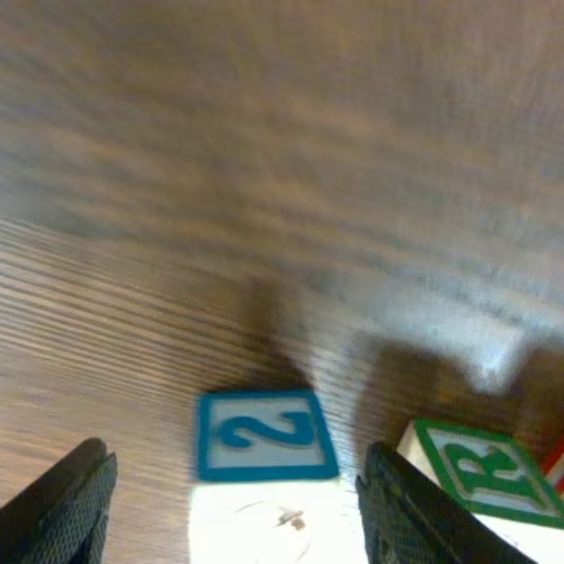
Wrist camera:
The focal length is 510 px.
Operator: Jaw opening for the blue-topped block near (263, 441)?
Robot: 28 mm, roughly.
